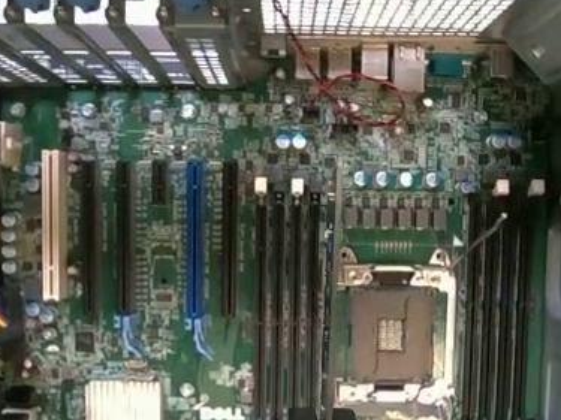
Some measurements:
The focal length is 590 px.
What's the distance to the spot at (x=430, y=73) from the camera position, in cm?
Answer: ~34.8 centimetres
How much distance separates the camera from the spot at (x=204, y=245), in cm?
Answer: ~34.5 centimetres
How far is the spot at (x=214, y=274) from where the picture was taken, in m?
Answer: ~0.347 metres
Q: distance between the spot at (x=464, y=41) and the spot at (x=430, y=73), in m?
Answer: ~0.032 metres
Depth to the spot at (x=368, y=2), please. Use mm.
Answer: ~268 millimetres
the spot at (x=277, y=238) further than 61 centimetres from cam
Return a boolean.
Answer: false
